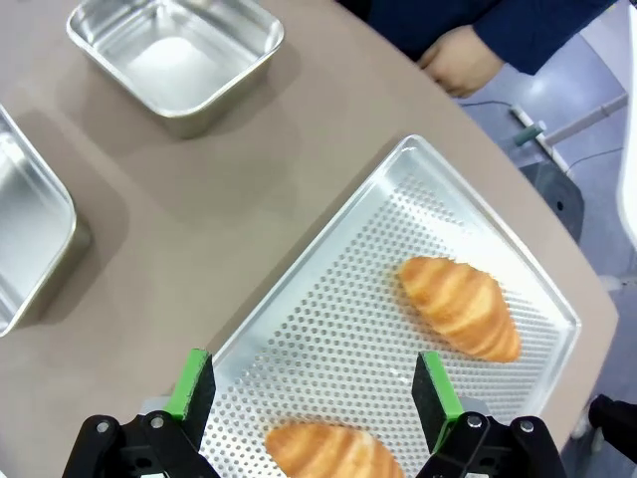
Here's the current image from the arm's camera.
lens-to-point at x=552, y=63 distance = 66.8 inches.
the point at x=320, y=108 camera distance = 12.4 inches.
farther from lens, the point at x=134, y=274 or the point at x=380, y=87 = The point at x=380, y=87.
